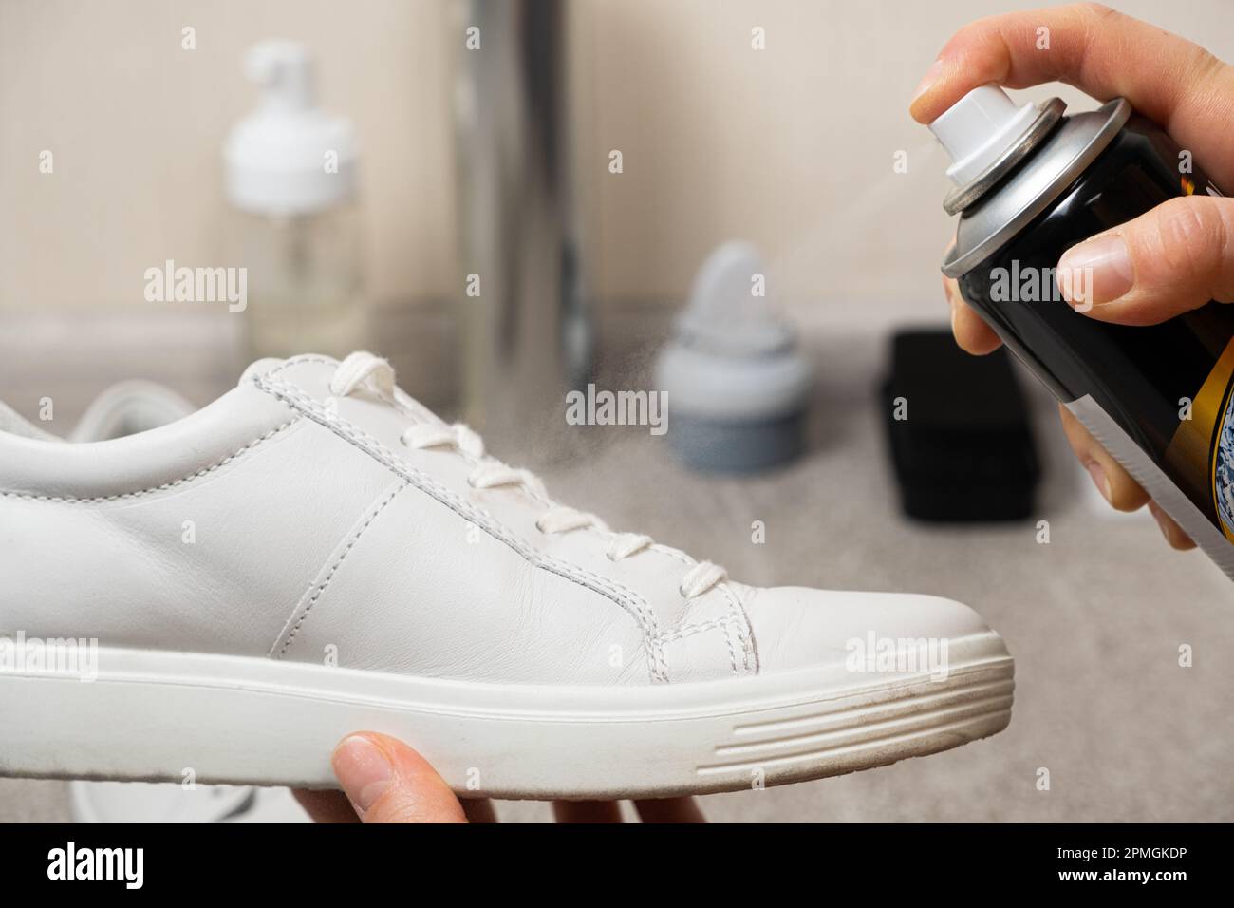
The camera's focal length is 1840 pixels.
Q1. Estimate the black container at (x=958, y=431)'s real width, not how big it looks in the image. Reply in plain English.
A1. The estimated width of the black container at (x=958, y=431) is 6.6 cm.

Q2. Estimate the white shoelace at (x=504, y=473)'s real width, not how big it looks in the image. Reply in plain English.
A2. The estimated width of the white shoelace at (x=504, y=473) is 0.8 cm.

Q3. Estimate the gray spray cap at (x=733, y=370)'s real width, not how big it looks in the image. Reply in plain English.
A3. The estimated width of the gray spray cap at (x=733, y=370) is 6.1 cm.

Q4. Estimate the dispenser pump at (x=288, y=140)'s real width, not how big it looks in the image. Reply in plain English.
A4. The estimated width of the dispenser pump at (x=288, y=140) is 5.3 cm.

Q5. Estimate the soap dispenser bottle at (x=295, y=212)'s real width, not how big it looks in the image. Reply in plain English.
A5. The estimated width of the soap dispenser bottle at (x=295, y=212) is 5.1 cm.

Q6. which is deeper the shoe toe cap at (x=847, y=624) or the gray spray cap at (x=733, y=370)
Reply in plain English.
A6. Checking the shoe toe cap at (x=847, y=624) against the gray spray cap at (x=733, y=370), the farther from the camera turns out to be the gray spray cap.

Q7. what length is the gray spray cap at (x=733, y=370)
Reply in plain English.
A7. From one end to the other, the gray spray cap at (x=733, y=370) is roughly 9.1 cm.

